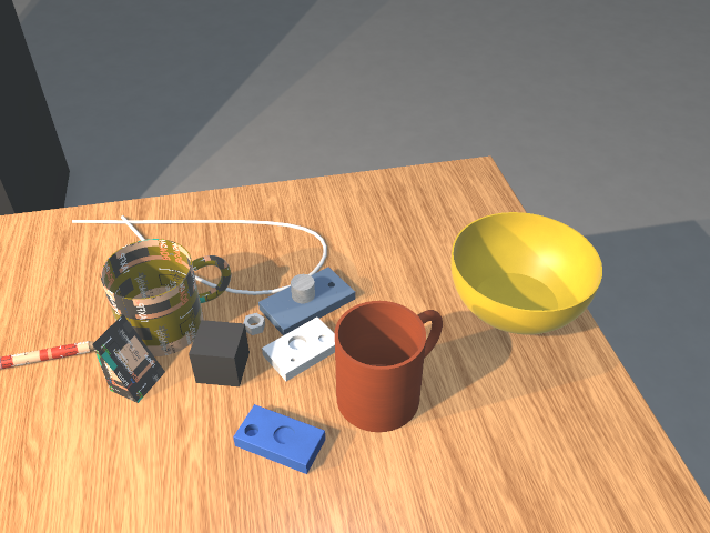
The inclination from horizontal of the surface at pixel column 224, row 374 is 90°.
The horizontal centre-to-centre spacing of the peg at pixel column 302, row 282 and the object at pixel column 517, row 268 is 221 mm.
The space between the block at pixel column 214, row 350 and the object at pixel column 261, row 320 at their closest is 22 mm.
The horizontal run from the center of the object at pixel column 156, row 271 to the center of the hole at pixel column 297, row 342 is 143 mm.
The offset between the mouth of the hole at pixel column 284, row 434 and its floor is 3 mm.
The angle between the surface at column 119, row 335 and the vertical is 26°.
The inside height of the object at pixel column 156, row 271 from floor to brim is 78 mm.
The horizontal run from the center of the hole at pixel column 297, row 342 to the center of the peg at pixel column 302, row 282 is 65 mm.
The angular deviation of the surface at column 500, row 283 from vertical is 90°.
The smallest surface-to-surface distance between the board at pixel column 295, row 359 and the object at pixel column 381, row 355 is 29 mm.
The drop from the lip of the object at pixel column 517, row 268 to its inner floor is 60 mm.
